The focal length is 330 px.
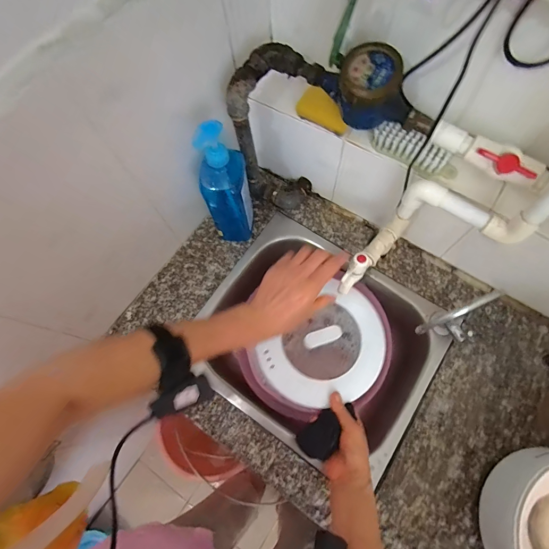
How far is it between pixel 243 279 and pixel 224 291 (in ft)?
0.149

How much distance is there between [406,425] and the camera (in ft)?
1.843

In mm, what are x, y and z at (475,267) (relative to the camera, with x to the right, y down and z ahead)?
(386, -14, 625)

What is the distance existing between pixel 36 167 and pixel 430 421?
2.208 feet

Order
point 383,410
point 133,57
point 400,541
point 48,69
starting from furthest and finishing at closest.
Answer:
point 383,410 > point 400,541 > point 133,57 > point 48,69

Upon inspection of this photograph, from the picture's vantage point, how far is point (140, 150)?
49.7 cm

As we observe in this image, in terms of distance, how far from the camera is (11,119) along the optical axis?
0.322 meters

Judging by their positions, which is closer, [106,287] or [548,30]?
[548,30]

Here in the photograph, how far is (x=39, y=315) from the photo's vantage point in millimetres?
482

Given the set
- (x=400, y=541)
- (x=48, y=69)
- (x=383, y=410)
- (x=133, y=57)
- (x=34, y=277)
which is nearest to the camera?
(x=48, y=69)

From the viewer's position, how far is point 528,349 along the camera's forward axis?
595mm

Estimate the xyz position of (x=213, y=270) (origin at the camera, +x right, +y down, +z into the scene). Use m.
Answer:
(-0.125, -0.007, 0.677)

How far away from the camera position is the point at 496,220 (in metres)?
0.446

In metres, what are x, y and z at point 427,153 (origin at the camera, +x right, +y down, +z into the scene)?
(0.232, -0.184, 0.498)

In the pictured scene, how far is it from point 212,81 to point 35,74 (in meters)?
0.268

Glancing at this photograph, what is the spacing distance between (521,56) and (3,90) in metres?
0.556

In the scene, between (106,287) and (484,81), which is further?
(106,287)

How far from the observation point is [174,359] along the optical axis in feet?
1.235

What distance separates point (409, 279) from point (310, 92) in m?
0.388

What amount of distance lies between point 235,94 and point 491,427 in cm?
68.2

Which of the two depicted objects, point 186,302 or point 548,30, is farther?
point 186,302

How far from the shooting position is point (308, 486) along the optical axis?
1.753 feet

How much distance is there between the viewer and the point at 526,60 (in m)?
0.386
